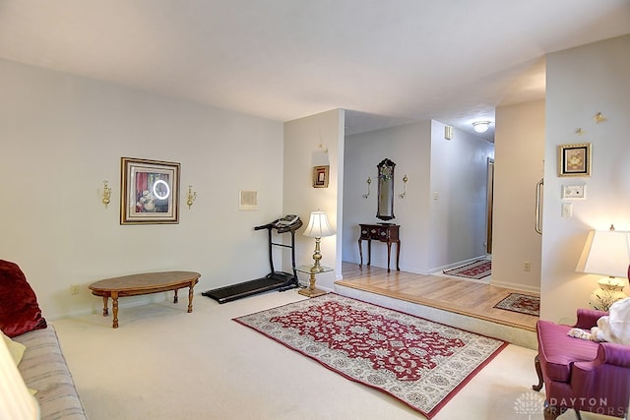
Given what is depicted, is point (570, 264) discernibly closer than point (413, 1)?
No

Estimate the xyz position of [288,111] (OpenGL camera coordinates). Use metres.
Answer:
(-0.38, 1.44, -4.90)

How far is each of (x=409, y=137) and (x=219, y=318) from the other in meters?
4.06

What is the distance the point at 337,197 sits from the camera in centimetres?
483

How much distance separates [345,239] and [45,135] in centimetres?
489

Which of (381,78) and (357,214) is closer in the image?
(381,78)

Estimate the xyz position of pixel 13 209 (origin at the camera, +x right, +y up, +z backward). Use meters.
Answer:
(-3.01, 0.01, -3.34)

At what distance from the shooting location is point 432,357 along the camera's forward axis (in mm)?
2801

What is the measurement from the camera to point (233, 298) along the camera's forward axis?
439 cm

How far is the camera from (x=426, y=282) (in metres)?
4.85

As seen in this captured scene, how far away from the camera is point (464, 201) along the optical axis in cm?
627

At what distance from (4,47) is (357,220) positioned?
5.22 m

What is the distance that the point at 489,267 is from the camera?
6.11 meters

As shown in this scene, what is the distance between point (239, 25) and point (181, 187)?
2548mm

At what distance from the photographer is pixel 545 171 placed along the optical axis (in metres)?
3.00

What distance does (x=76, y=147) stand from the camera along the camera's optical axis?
3670 mm

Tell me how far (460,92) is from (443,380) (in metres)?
3.14

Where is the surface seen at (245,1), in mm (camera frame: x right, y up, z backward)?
(-460, 1382, -2215)

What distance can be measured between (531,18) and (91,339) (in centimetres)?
448

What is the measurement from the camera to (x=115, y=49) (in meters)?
2.96

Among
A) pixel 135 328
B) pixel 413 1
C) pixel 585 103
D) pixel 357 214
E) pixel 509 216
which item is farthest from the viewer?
pixel 357 214

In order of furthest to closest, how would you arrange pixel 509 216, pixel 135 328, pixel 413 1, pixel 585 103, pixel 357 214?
pixel 357 214
pixel 509 216
pixel 135 328
pixel 585 103
pixel 413 1

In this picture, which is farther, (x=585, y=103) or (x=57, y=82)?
(x=57, y=82)
